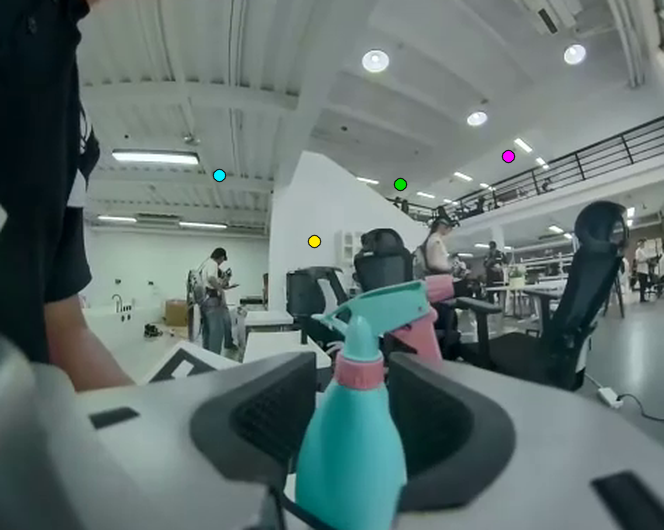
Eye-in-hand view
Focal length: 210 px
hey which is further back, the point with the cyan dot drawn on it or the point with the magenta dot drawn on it the point with the magenta dot drawn on it
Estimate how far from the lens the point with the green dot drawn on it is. roughly 22.2 ft
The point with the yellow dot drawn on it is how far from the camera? roughly 12.3 ft
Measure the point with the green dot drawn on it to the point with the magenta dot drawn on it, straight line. roughly 12.4 ft
